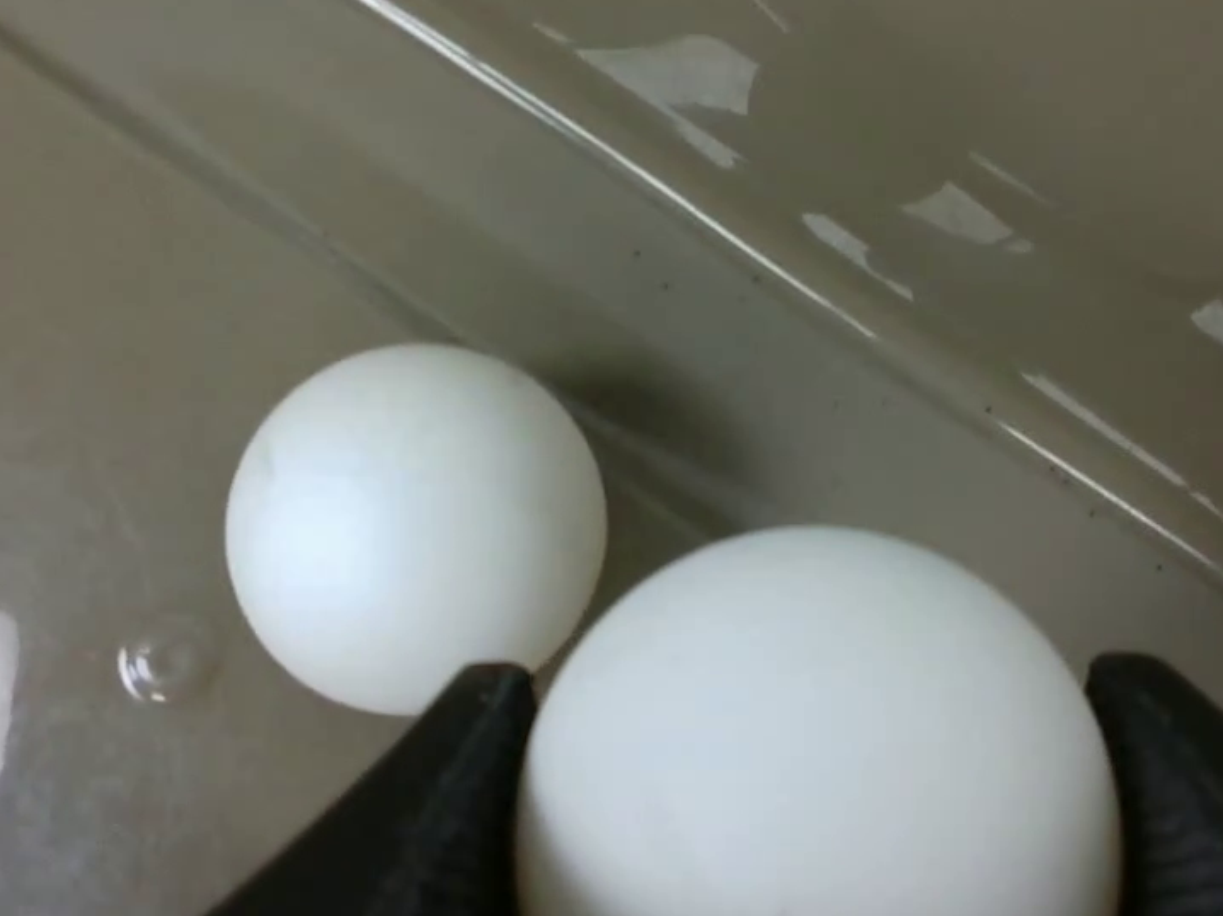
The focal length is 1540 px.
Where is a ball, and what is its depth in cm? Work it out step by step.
Location: (416, 523)
Endpoints: (236, 592), (592, 454)
Size in pixels = sqrt((592 - 236)**2 + (592 - 454)**2) = 382 px
Actual size ~ 3.9 cm
Depth = focal length * actual size / size in pixels = 1540 * 3.9 / 382 = 15.7 cm
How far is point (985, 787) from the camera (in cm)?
9.3
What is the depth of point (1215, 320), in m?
0.157
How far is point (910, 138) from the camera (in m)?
0.162
